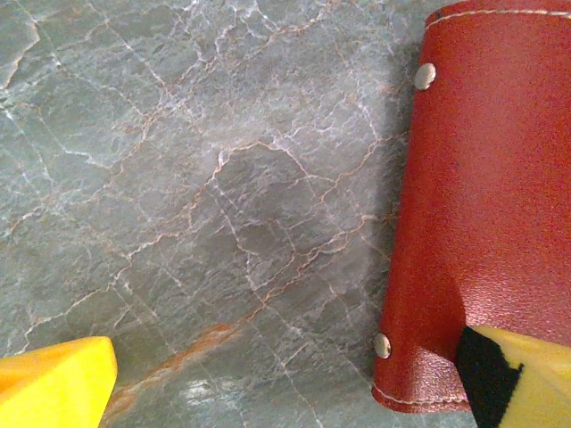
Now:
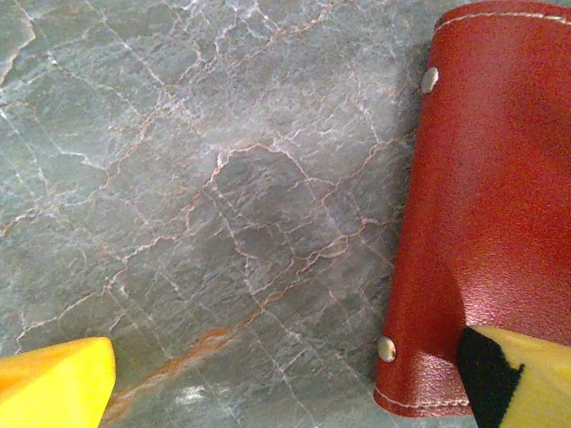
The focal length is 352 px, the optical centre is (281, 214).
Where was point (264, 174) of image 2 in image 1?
[265, 172]
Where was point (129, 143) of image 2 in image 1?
[132, 142]
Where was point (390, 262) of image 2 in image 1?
[389, 258]
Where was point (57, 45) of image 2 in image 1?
[61, 47]
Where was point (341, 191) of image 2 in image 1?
[340, 187]
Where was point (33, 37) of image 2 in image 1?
[37, 39]
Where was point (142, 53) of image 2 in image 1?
[144, 54]
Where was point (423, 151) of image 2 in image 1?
[421, 147]
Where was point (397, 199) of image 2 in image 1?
[396, 195]
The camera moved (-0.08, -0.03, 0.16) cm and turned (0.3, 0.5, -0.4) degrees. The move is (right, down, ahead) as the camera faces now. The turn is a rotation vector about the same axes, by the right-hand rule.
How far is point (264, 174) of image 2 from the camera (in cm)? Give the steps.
Match in image 1: (265, 172)
Lens distortion: small
Without the rotation = (265, 172) rotated by (-0.3, -0.5, 0.4) degrees = (262, 174)
Disparity in x = 262 - 264 = -2 px, too small to triangulate
Estimated depth ≈ 9.7 cm
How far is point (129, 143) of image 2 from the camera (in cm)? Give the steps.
Match in image 1: (132, 142)
Lens distortion: small
Without the rotation = (132, 142) rotated by (-0.3, -0.5, 0.4) degrees = (129, 143)
Disparity in x = 129 - 129 = 0 px, too small to triangulate
Estimated depth ≈ 9.3 cm
